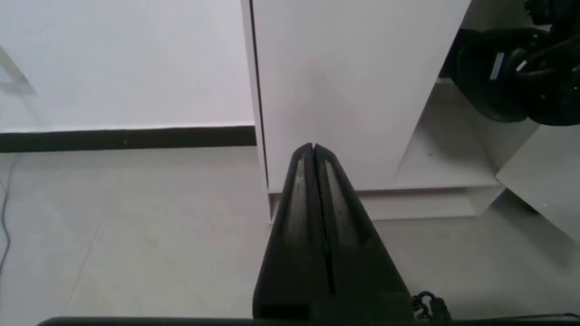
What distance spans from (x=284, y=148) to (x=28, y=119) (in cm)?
57.6

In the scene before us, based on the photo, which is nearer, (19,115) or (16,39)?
(16,39)

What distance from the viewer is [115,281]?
1.644ft

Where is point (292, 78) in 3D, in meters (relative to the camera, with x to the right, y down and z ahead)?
(0.006, -0.095, 0.317)

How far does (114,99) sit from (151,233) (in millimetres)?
275

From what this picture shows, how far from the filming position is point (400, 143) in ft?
1.327

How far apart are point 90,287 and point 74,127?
1.117ft

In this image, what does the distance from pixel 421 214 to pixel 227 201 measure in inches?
15.23

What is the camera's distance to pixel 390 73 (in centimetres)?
32.0

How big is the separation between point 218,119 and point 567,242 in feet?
2.389

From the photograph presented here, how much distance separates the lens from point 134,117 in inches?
24.34

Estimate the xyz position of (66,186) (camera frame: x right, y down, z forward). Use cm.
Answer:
(-46.1, 4.2, 61.5)

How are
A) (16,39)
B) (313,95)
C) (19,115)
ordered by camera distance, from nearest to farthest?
(313,95)
(16,39)
(19,115)

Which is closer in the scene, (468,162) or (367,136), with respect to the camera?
(367,136)

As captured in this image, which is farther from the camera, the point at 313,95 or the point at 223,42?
the point at 223,42

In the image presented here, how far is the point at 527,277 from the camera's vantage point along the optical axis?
0.510 metres

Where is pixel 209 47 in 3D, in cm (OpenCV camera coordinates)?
(-13.4, -20.8, 51.5)

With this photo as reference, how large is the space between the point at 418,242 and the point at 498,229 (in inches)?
6.62

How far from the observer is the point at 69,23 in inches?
18.72

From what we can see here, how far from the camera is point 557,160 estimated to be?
1.291 ft

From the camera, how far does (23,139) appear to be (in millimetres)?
639

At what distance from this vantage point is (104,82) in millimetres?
556

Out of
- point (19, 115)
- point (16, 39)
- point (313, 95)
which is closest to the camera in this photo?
point (313, 95)
